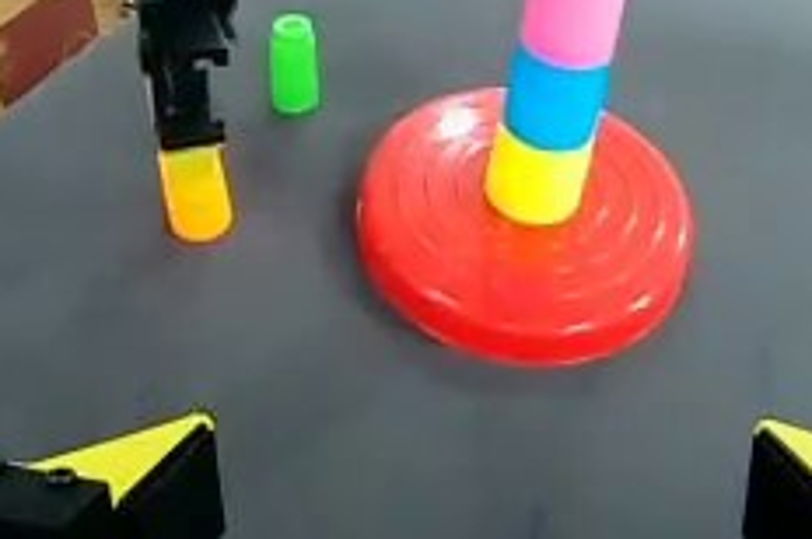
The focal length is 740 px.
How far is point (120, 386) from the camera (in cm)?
28.8
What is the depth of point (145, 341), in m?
0.308
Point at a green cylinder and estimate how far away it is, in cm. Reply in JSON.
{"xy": [292, 29], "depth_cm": 42.2}
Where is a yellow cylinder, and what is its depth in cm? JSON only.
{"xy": [533, 187], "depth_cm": 35.0}
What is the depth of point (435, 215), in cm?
36.1
